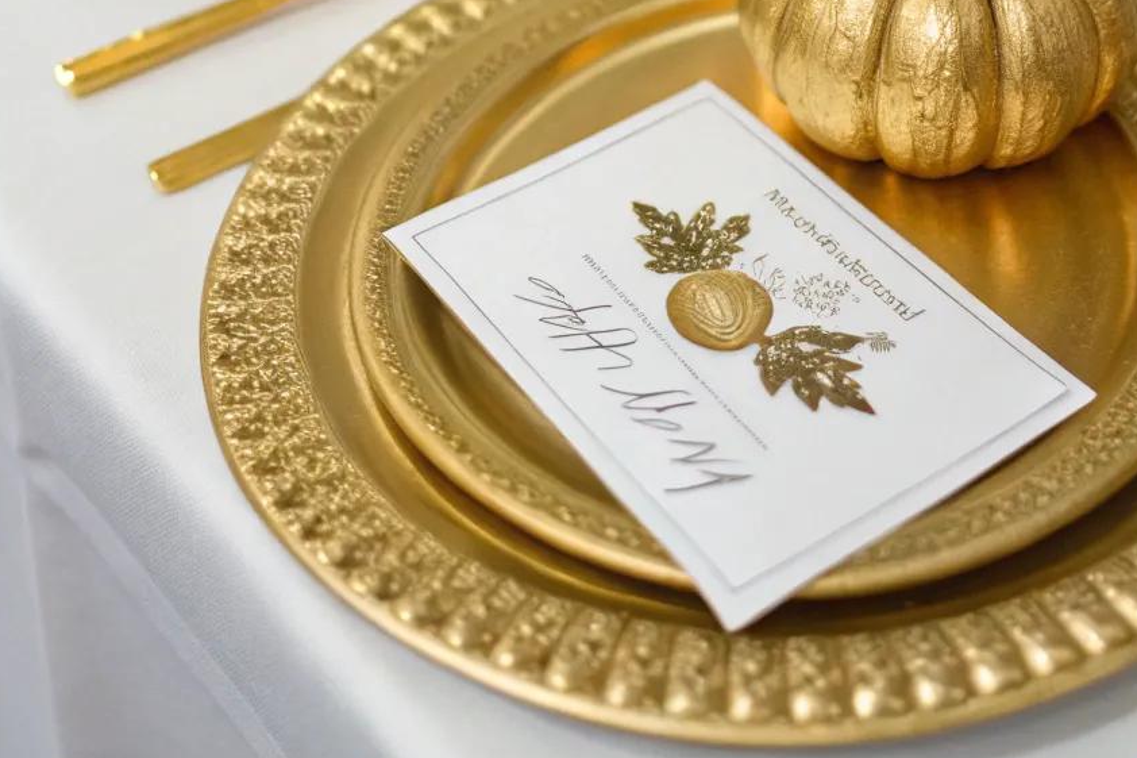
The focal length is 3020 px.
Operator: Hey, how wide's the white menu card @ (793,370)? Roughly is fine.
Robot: 10 cm
